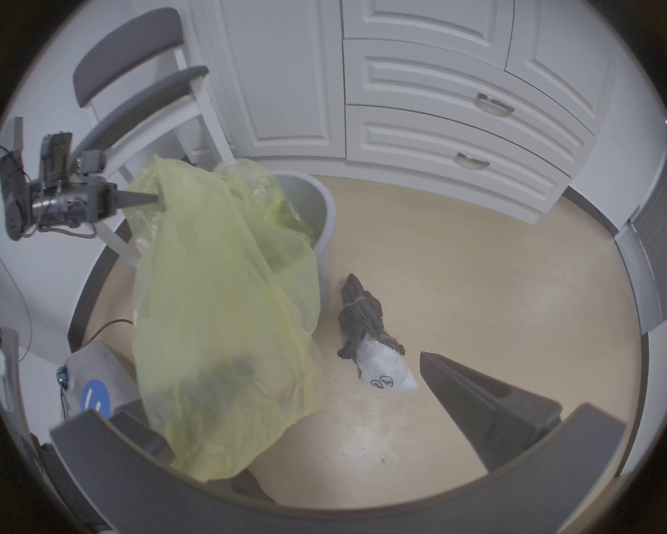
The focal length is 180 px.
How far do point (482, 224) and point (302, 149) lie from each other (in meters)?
0.666

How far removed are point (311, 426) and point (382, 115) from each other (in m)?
0.751

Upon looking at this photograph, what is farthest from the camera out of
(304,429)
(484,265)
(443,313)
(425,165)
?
(425,165)

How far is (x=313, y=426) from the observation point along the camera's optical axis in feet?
0.882

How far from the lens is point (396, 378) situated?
24.0 centimetres

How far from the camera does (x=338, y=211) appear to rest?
0.537 m

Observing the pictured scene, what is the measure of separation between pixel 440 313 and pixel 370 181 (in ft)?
1.618

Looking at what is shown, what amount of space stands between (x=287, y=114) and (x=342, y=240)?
0.443 meters

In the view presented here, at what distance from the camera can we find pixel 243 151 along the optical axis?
0.604 metres

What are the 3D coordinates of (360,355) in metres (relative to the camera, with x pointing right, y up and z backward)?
(0.046, -0.150, -0.289)

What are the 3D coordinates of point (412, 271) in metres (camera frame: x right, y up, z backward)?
(0.194, -0.010, -0.421)

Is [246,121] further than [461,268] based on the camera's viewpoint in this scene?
Yes

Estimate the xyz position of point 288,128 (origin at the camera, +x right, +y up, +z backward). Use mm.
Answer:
(-149, 458, -496)

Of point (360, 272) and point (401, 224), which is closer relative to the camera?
point (360, 272)

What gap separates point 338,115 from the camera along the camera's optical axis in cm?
43.0

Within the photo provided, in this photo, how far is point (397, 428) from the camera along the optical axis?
0.841ft

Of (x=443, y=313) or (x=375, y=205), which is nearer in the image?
(x=443, y=313)

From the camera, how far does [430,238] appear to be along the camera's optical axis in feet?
1.539

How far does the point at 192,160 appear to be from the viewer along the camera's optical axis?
26.01 inches

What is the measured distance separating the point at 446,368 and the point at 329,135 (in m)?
0.633

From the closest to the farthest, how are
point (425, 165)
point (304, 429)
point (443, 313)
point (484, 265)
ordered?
point (304, 429), point (443, 313), point (484, 265), point (425, 165)

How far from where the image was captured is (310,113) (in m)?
0.439

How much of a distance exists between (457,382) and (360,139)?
0.612m
